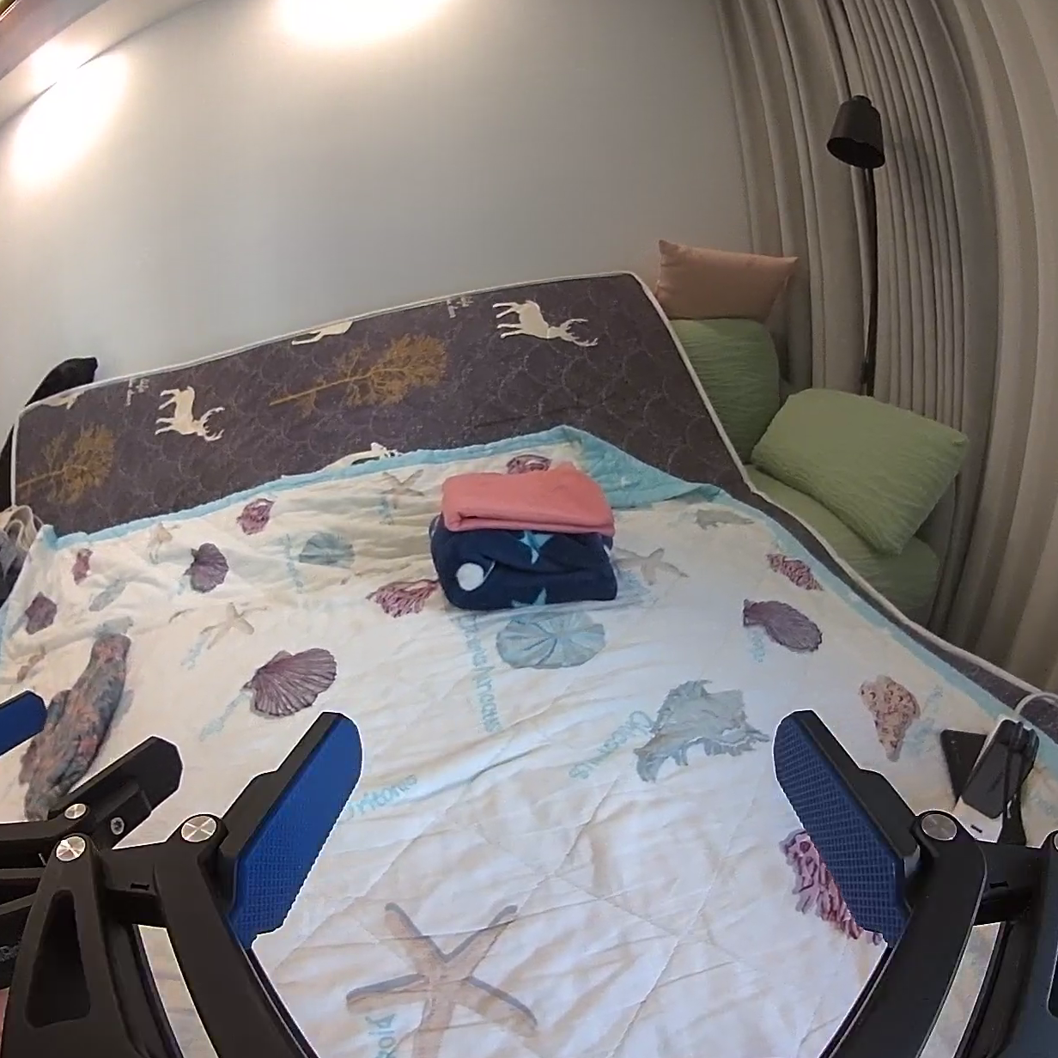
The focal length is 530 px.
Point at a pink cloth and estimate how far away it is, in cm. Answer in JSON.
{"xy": [557, 501], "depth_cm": 59.2}
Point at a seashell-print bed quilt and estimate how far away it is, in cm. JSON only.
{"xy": [567, 868], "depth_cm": 29.3}
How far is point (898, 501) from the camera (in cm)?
84.8
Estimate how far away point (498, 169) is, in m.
1.179
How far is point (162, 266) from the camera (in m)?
1.008
